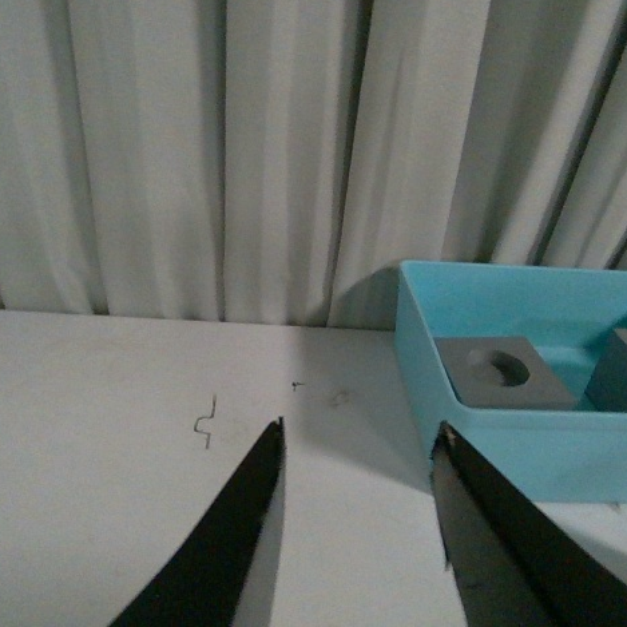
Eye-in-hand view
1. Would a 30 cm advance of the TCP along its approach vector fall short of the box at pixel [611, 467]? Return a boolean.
false
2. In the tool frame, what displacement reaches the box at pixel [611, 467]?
right: 22.7 cm, down: 23.1 cm, forward: 21.1 cm
